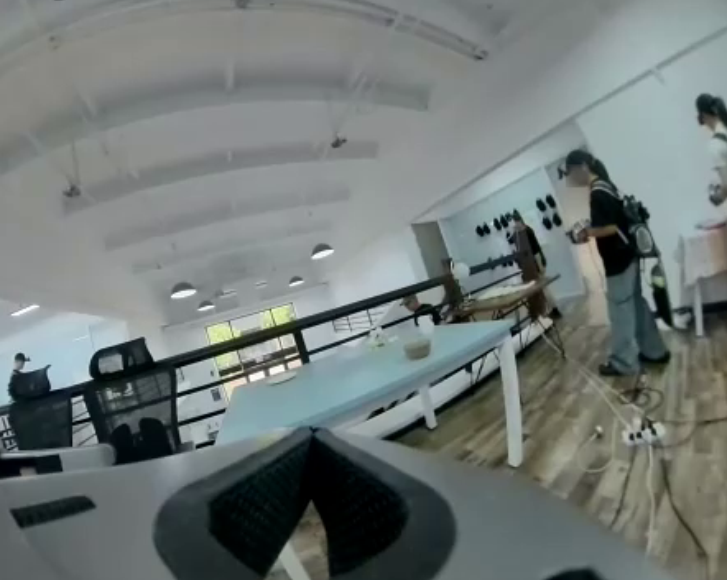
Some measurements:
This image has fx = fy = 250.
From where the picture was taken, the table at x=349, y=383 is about 0.83 m away.
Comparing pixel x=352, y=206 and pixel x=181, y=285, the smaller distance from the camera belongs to pixel x=181, y=285.
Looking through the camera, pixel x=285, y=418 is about 0.64 m away.
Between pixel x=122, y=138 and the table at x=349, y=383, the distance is 3.76 m.
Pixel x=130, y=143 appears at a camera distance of 2.06 m.
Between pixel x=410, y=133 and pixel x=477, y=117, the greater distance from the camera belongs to pixel x=410, y=133.
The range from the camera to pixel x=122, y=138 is 1.92 m.
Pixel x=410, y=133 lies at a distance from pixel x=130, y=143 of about 4.20 m.
